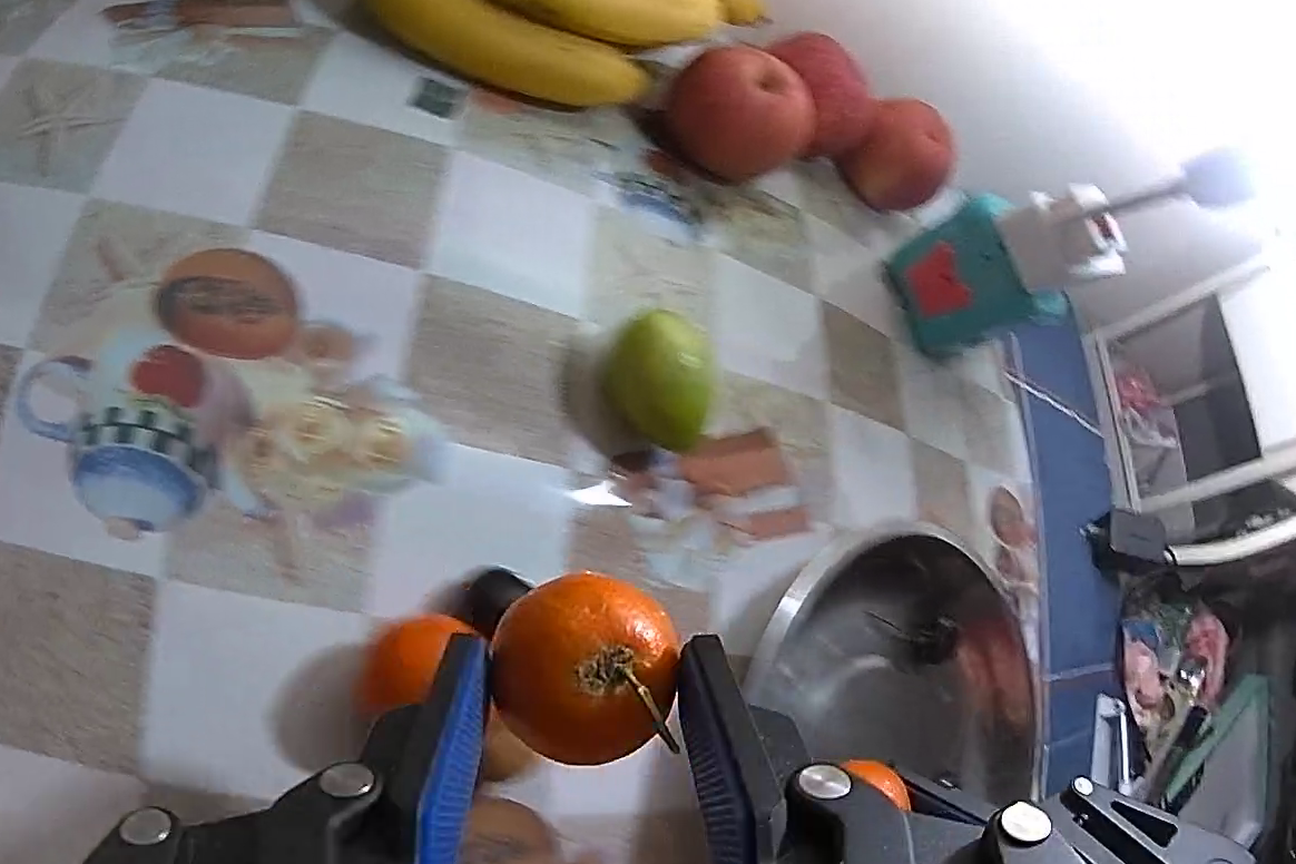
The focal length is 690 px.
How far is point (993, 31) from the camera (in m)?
0.340
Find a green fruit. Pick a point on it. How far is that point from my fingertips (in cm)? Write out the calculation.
Where the fingertips would meet: at (573, 650), depth ≈ 13.1 cm
Green fruit: at (659, 374), depth ≈ 24.0 cm
Forward = object depth − fingertip depth = 24.0 − 13.1 = 10.9 cm
Right of the fingertips ≈ 3.0 cm
Down from the fingertips ≈ -6.9 cm
Total distance = √(forward² + right² + down²) = √(10.9² + 3.0² + (-6.9)²) = 13.2 cm
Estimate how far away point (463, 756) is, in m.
0.095
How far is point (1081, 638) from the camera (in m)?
0.418
